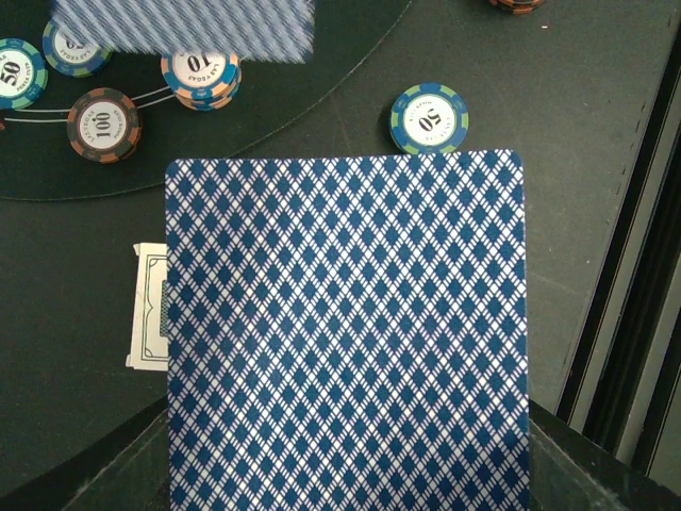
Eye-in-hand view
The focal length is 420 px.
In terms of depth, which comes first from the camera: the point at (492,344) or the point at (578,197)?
The point at (492,344)
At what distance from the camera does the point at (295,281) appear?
~7.1 centimetres
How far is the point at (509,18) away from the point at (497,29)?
~0.9 centimetres
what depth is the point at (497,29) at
~22.9 centimetres
